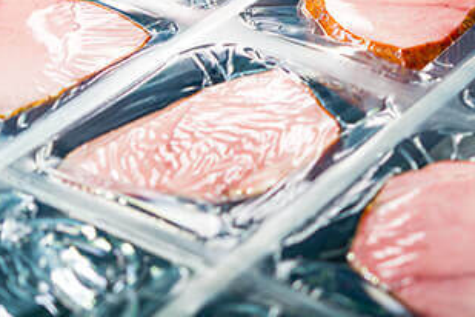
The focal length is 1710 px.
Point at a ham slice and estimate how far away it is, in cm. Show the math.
Position in the image: (211, 143)
Edge pixels: (60, 171), (334, 119)
Span in pixels = √((334 − 60)² + (171 − 119)²) = 279 px
True span ≈ 13.0 cm
Distance from the camera = focal length × true span / span in pixels = 1710 × 13.0 / 279 = 79.7 cm
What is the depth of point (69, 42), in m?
0.86
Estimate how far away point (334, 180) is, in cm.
77.8
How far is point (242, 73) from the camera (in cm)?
85.2
